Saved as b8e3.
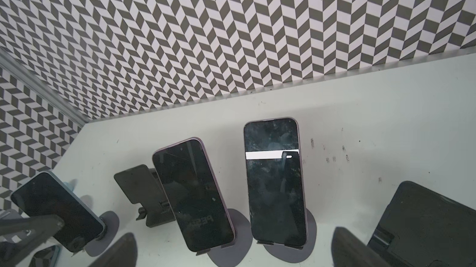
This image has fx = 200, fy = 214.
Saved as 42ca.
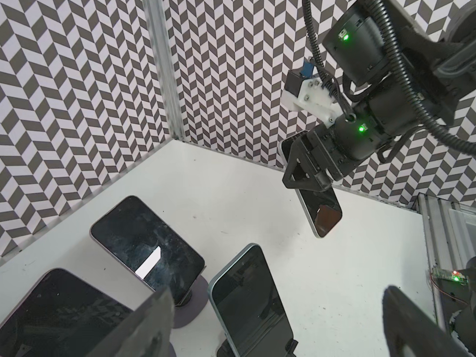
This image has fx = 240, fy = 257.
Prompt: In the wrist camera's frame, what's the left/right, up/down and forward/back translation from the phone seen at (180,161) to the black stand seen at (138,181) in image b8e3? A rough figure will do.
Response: 97 millimeters to the left, then 49 millimeters down, then 99 millimeters forward.

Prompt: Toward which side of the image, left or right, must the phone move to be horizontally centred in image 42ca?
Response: Right.

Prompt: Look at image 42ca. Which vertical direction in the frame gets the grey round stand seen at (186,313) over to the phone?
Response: Up.

